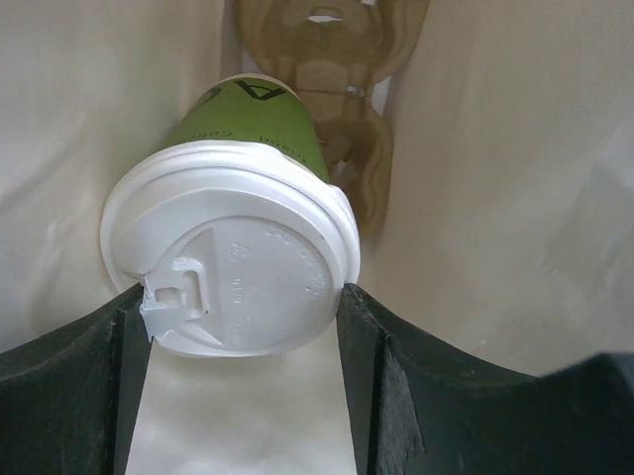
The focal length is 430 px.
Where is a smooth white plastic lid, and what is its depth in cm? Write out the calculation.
Pixel: (231, 230)
Endpoints: (102, 248), (358, 248)
Span in pixels = 358 - 102 = 256 px
True span ≈ 7.9 cm
Depth = focal length * true span / span in pixels = 430 * 7.9 / 256 = 13.3 cm
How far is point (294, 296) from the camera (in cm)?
14.3
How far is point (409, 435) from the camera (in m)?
0.078
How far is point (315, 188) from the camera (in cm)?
12.8
